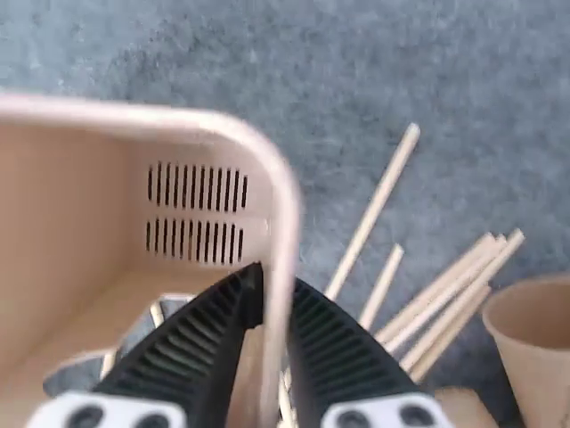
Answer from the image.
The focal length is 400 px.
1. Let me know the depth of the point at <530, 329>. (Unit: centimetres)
21.6 centimetres
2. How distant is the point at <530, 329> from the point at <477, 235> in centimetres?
5.7 centimetres
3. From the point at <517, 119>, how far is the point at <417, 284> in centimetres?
10.3 centimetres
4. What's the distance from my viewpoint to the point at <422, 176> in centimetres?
22.0 centimetres
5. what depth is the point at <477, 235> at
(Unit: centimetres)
21.8 centimetres
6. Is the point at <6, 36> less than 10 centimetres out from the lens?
No
